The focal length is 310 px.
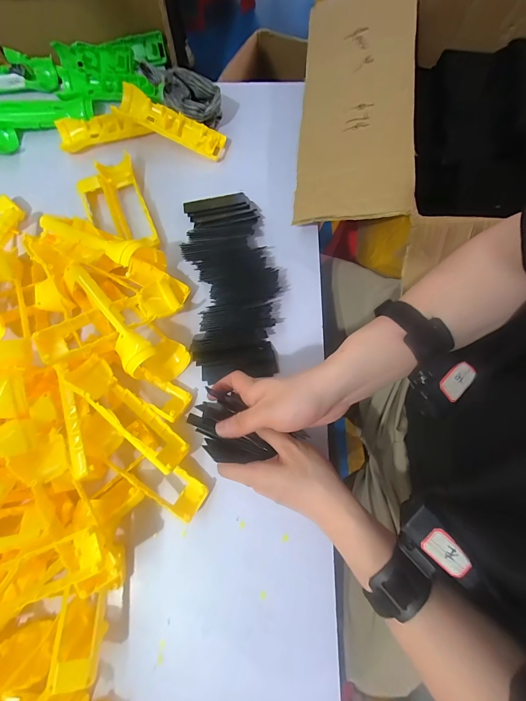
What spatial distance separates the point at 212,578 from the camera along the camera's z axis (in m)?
0.370

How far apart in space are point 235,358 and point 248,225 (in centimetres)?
19.0

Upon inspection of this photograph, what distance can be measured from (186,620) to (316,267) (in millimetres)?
464

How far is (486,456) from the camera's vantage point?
23.7 centimetres

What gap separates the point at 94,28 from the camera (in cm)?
52.3

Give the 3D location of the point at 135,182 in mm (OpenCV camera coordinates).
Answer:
(-189, -249, 459)

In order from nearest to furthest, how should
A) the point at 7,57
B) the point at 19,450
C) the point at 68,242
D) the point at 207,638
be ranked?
the point at 19,450 < the point at 207,638 < the point at 68,242 < the point at 7,57

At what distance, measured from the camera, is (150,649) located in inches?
13.74

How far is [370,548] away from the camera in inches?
10.52

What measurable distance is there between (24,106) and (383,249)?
594 mm

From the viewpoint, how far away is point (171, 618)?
0.358 meters

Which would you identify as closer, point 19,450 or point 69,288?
point 19,450

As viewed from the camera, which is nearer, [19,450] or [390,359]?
[390,359]

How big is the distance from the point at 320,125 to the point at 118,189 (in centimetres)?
31.1

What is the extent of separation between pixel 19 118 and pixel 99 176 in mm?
174

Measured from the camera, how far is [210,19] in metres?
1.443

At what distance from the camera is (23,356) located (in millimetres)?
356

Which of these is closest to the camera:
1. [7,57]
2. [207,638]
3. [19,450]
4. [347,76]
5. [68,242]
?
[19,450]

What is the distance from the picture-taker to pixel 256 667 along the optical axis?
0.341 metres

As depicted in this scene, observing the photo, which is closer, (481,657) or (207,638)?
(481,657)

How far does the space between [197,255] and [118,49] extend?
0.418m

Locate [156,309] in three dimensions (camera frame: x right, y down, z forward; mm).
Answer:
(-137, -52, 396)

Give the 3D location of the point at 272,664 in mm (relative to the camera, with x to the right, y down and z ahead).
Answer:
(10, 345, 341)
